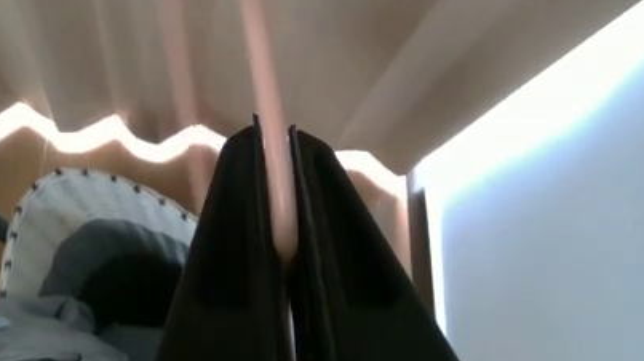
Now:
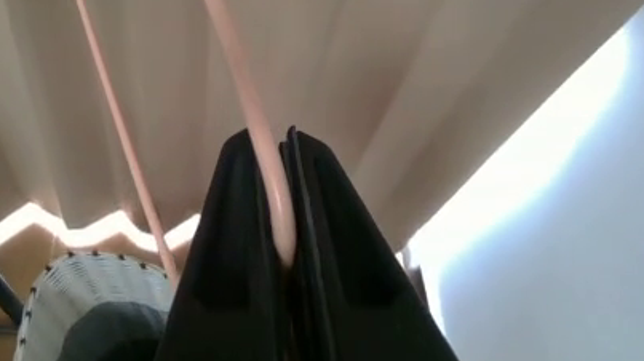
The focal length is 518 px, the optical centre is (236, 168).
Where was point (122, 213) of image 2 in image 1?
[117, 118]
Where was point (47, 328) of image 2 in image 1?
[35, 246]
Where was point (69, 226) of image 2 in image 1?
[61, 129]
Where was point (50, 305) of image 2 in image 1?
[38, 224]
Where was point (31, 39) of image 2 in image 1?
out of view
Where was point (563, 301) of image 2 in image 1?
[576, 249]
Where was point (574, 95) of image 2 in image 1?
[633, 27]
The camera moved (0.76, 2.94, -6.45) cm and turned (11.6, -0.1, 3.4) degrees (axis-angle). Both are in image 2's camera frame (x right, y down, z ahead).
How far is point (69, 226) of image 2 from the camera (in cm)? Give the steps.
Same point in image 1: (61, 129)
Lens distortion: small
With the camera's turn undone = (61, 129) rotated by (-11.6, 0.1, -3.4) degrees = (62, 245)
Disparity in y = 245 − 226 = 19 px
Pixels from centre = 245 − 168 = 77 px
Depth = (focal length × move down − pixels from centre × move ahead) / disparity = (518 × 2.94 − 77 × (-6.45)) / 19 = (1522.92 − (-496.65)) / 19 = 2019.57 / 19 = 106.3 cm
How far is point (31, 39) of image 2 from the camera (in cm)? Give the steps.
Same point in image 1: out of view, so can't triangulate
Depth ≈ 65.2 cm
